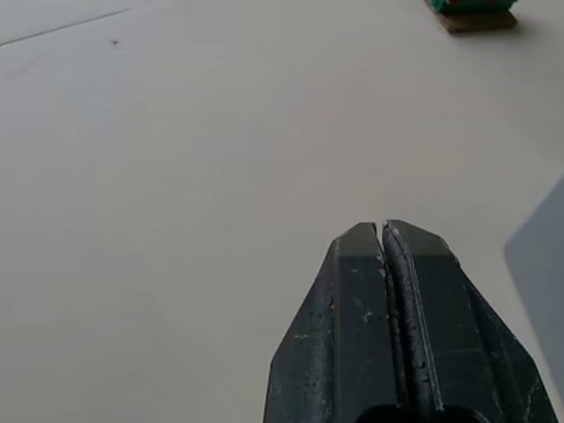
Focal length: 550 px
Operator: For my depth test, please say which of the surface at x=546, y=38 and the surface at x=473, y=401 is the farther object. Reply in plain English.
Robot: Of the surface at x=546, y=38 and the surface at x=473, y=401, the one with the larger depth is the surface at x=546, y=38.
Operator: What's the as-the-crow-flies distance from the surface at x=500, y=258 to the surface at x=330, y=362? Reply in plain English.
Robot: A straight line from the surface at x=500, y=258 to the surface at x=330, y=362 would be 0.137 meters long.
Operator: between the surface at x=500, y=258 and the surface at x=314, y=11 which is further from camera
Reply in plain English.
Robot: When the surface at x=500, y=258 and the surface at x=314, y=11 are compared by camera distance, the farther is the surface at x=314, y=11.
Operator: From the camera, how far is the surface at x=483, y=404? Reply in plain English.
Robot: Looking through the camera, the surface at x=483, y=404 is about 0.057 meters away.
